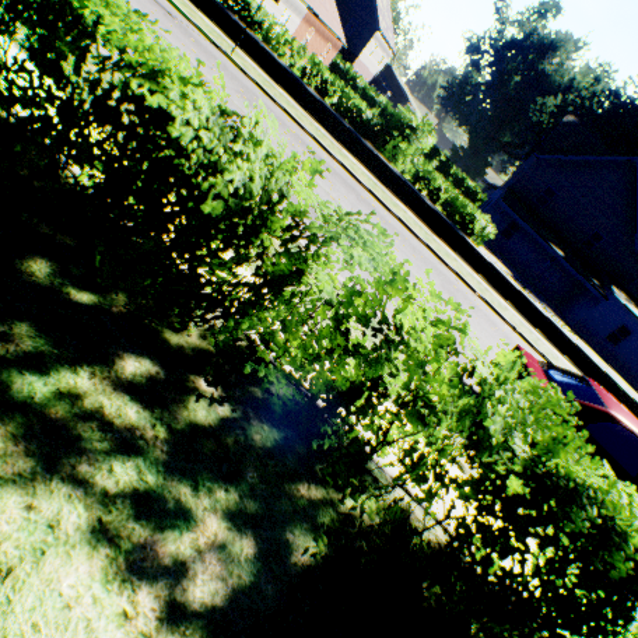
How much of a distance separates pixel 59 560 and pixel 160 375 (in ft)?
4.86

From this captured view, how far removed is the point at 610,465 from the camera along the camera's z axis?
632 centimetres

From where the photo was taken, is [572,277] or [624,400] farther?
[572,277]

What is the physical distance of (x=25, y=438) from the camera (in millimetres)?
2588

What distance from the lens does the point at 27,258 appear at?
3526mm

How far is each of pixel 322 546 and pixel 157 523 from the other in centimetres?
124

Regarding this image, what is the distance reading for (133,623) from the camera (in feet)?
7.51

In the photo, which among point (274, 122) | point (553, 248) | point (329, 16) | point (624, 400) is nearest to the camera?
point (274, 122)

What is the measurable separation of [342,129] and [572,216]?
24419 mm

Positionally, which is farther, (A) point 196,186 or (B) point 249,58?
(B) point 249,58

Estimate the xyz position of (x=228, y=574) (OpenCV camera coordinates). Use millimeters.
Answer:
(-551, 1575, 2778)

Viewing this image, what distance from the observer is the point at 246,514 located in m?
3.17

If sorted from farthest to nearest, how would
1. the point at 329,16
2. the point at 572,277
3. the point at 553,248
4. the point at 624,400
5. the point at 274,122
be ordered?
1. the point at 329,16
2. the point at 572,277
3. the point at 553,248
4. the point at 624,400
5. the point at 274,122

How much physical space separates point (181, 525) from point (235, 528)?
1.29 feet

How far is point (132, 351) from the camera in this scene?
3.54 m

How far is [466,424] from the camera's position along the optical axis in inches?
120

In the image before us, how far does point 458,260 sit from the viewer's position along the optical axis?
1730 cm

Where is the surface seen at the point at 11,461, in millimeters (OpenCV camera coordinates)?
(-1643, 764, 2462)

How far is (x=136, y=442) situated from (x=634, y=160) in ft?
129

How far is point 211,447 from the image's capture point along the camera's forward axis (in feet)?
11.1

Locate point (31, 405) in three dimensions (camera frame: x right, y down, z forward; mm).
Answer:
(-1716, 517, 2743)

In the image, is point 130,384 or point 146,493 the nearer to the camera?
point 146,493

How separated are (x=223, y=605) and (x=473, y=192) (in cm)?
6352
